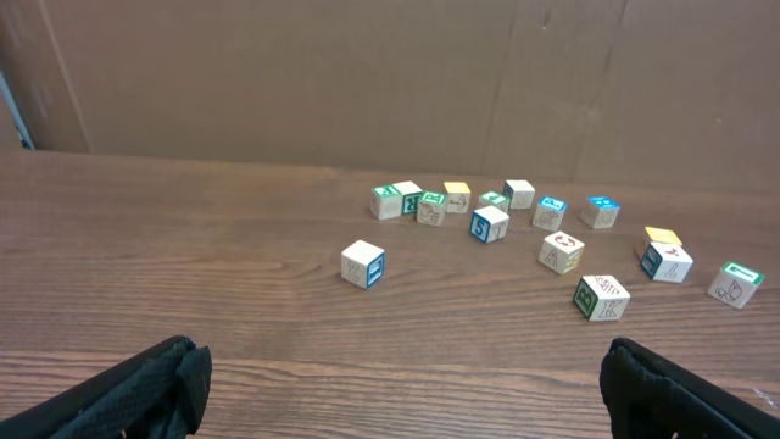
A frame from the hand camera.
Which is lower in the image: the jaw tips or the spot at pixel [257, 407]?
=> the spot at pixel [257, 407]
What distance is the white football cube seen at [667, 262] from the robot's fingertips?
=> about 418mm
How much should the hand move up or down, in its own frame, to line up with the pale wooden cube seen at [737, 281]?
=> 147mm down
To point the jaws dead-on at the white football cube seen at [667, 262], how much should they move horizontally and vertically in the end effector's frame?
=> 283mm to the right, then 144mm down
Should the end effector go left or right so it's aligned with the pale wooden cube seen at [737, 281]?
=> right
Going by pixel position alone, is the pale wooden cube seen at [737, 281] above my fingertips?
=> yes
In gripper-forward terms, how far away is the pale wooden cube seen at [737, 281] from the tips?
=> about 244mm
